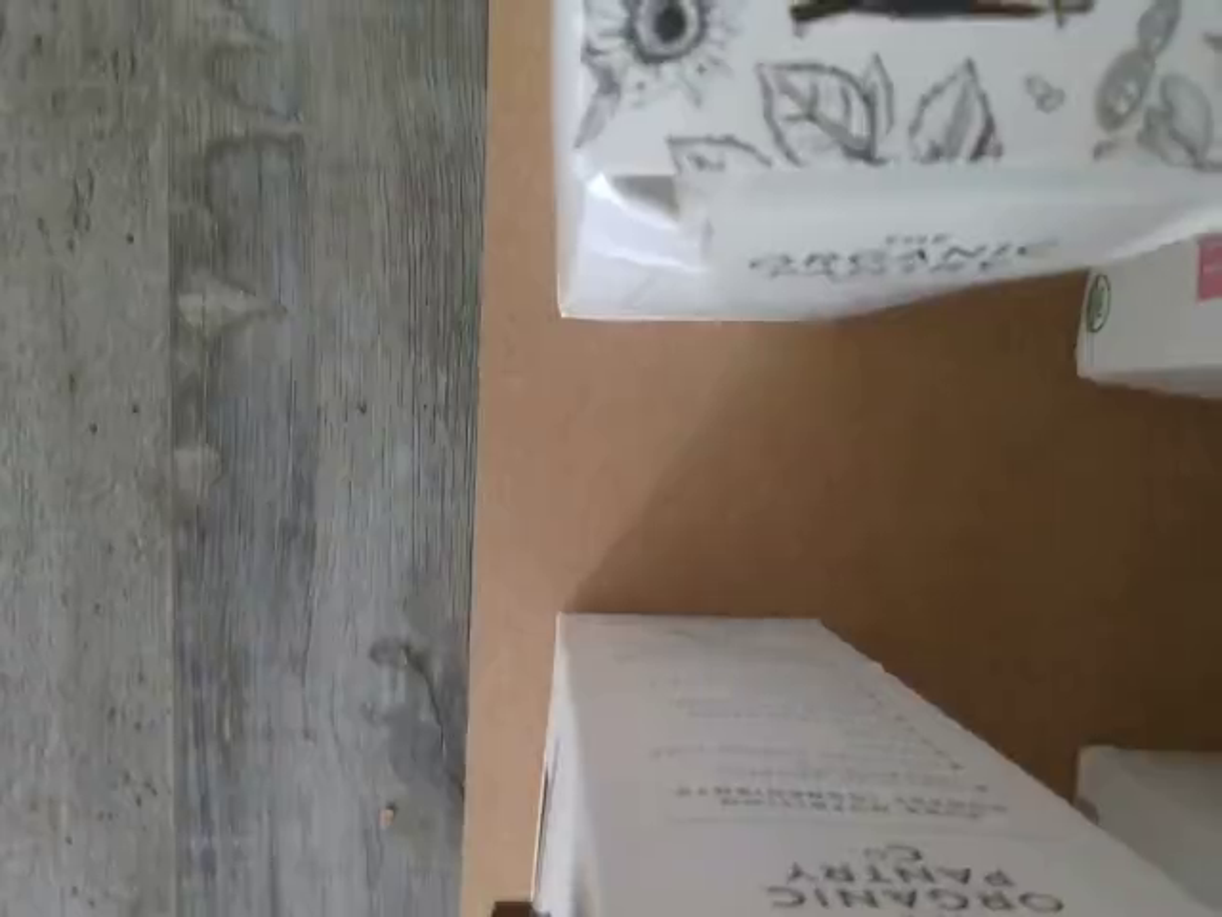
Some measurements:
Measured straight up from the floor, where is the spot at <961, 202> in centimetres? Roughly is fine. Roughly 25 cm
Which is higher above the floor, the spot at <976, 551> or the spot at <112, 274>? The spot at <976, 551>
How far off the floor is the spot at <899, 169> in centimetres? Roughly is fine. Roughly 26 cm
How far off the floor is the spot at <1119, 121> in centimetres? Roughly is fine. Roughly 26 cm
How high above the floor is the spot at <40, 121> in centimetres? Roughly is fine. Roughly 0 cm
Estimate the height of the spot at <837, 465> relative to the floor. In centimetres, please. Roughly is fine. Roughly 7 cm
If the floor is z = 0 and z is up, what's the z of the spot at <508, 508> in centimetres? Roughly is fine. Roughly 7 cm
